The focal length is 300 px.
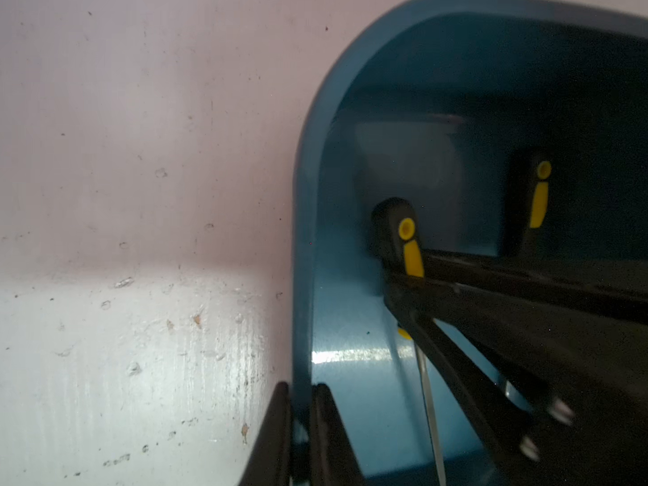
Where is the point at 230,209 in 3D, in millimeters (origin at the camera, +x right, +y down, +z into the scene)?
(-42, -14, 129)

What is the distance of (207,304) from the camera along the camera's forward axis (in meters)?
0.134

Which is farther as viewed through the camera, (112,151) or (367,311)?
(367,311)

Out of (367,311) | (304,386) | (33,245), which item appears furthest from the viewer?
(367,311)

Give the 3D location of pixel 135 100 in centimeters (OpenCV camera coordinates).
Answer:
(-7.4, -5.3, 11.0)

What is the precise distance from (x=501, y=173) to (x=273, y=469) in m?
0.164

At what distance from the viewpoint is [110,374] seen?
0.126 m

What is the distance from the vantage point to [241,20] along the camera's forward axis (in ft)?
0.381

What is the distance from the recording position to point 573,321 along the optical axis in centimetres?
8.3

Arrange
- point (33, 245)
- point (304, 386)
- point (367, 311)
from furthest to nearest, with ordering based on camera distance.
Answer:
1. point (367, 311)
2. point (33, 245)
3. point (304, 386)

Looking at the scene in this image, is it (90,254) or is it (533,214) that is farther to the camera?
(533,214)

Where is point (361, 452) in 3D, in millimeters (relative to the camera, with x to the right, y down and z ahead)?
(20, 109, 174)

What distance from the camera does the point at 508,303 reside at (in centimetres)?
9.6

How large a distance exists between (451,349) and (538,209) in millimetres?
91

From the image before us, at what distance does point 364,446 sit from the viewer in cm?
17.4

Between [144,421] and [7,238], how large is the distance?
0.093 m

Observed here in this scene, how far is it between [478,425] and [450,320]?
3.3 centimetres

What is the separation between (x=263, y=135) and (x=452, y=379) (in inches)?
4.66

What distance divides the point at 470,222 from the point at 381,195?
52 mm

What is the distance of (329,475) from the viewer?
0.062 meters

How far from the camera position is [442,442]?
18.8 cm

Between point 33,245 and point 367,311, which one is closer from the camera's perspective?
point 33,245

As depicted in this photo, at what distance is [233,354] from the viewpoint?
14.2 centimetres
